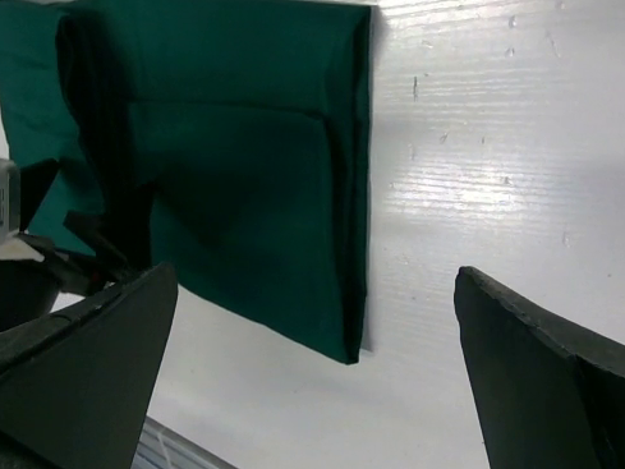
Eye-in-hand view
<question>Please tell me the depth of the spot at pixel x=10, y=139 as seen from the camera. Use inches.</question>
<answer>about 19.4 inches</answer>
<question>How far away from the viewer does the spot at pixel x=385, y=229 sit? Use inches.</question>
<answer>about 11.6 inches</answer>
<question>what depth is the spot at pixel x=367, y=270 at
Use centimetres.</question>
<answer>about 31.5 centimetres</answer>
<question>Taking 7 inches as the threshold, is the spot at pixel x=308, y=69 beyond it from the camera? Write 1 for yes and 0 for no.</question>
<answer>1</answer>
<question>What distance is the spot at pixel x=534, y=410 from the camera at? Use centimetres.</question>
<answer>about 9.0 centimetres</answer>
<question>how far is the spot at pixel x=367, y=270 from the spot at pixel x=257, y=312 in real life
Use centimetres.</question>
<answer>about 11.0 centimetres</answer>
